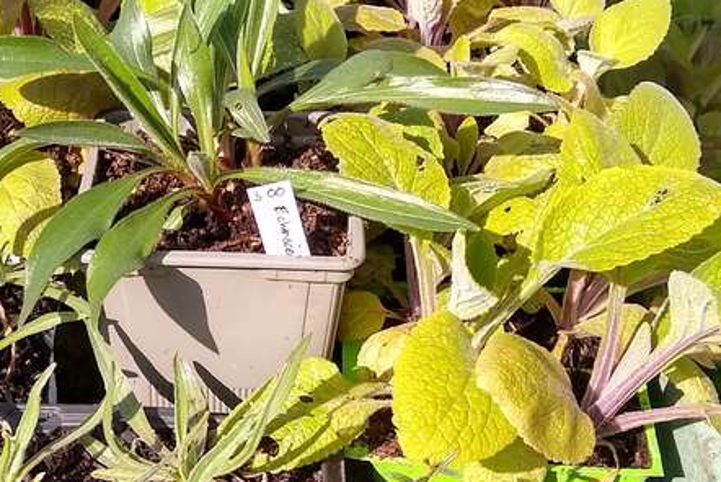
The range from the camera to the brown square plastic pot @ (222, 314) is 75 cm.
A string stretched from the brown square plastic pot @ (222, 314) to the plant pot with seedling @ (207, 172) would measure 6 cm.
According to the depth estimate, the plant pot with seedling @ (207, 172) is 74 cm from the camera.
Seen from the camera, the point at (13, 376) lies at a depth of 79 cm.
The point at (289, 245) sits 72 cm from the camera.
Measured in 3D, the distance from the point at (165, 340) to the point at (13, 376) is 8 cm.
